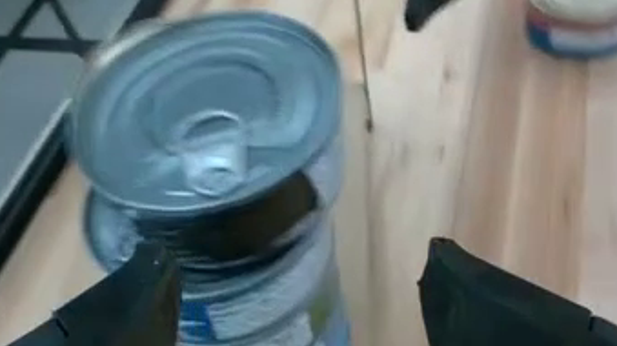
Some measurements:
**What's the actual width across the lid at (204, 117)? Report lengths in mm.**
About 83 millimeters, judging by the image.

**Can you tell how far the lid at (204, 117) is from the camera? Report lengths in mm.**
It's about 179 millimeters away.

